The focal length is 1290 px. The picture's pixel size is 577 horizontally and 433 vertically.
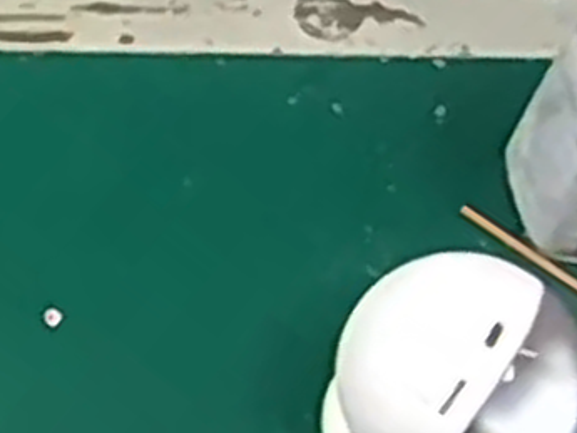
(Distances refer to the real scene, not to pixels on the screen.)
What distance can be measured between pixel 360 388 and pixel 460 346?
0.036 metres

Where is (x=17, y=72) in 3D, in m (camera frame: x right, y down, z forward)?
(-0.109, -0.058, 0.510)

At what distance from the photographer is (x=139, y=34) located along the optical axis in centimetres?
54.3

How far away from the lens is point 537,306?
0.411 metres

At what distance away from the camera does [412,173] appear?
1.693ft

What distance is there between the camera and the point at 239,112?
51.8cm

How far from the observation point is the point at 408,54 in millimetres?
557

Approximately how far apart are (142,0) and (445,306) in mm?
221

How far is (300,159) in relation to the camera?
0.509 metres

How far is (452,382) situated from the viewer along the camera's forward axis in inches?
15.15

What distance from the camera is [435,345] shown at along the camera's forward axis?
15.53 inches

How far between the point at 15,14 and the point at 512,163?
0.710 feet

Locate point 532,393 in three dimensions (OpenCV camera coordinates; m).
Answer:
(0.076, 0.055, 0.410)

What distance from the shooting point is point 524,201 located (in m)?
0.506

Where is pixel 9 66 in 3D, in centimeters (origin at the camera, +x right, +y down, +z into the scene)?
(-11.3, -6.1, 51.3)
